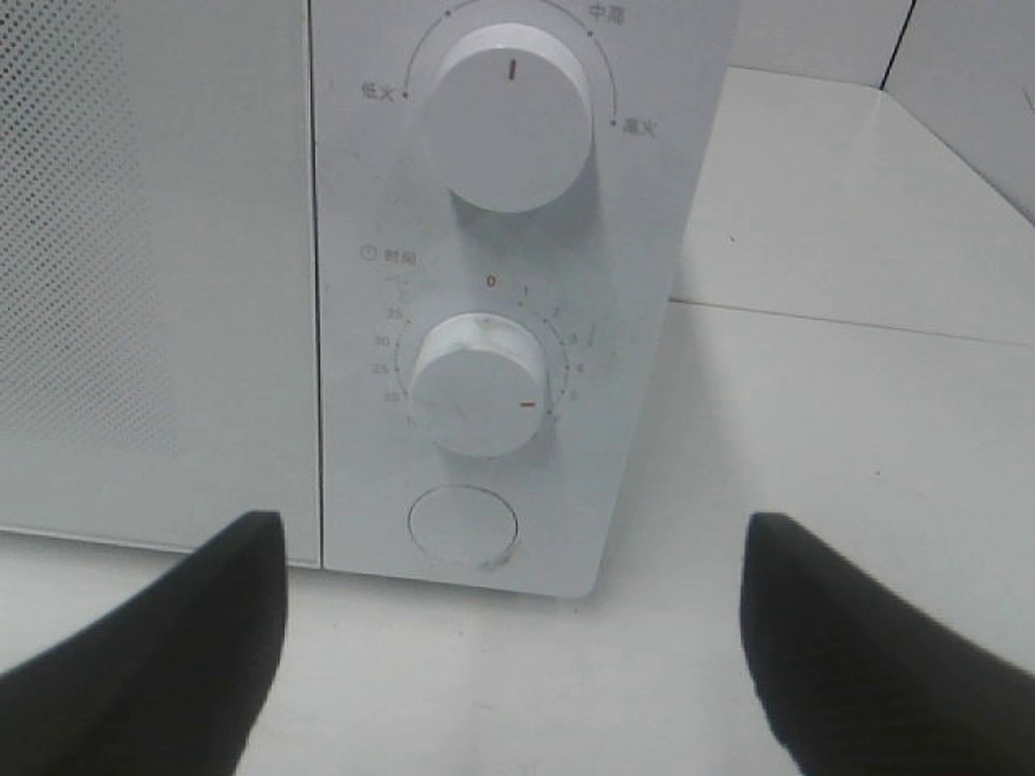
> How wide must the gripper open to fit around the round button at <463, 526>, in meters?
About 0.035 m.
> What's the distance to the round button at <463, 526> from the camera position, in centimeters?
Approximately 26.2 cm.
